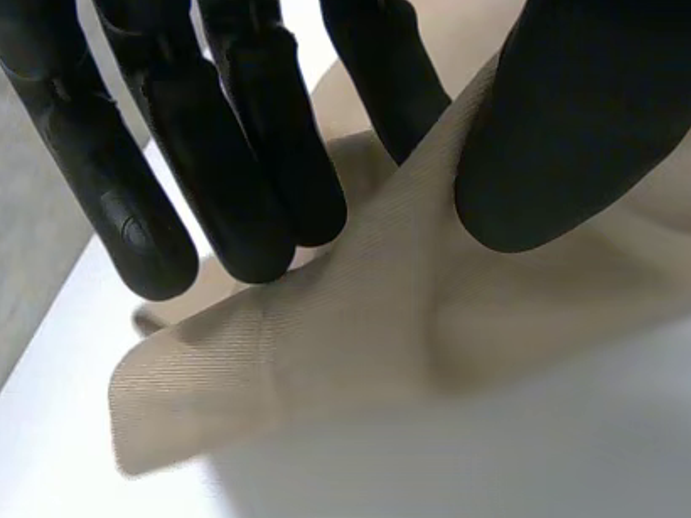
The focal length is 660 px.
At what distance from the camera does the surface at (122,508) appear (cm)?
I'd estimate 26.1cm.

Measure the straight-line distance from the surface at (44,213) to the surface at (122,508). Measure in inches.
Approximately 13.2in.

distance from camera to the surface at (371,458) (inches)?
About 7.2in from the camera.

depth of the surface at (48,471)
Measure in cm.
About 33.9cm from the camera.

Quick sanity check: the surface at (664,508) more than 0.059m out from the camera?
Yes

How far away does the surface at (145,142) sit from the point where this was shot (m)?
About 0.575m.

